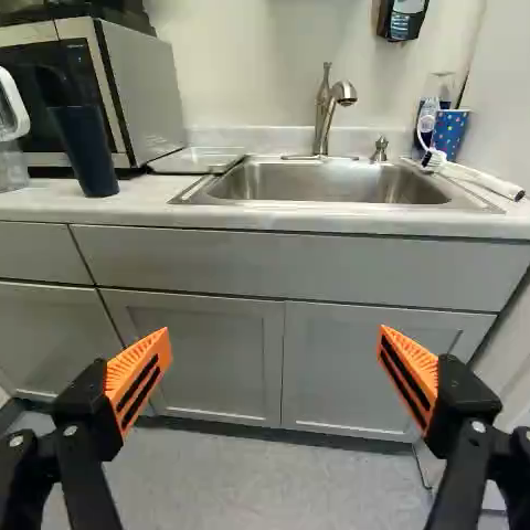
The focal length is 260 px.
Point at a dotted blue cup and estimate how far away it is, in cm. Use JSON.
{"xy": [452, 122], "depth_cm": 72.6}
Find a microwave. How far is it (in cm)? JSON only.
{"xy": [120, 69], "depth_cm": 57.3}
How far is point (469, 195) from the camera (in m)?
0.538
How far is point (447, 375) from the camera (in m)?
0.123
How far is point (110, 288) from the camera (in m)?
0.622
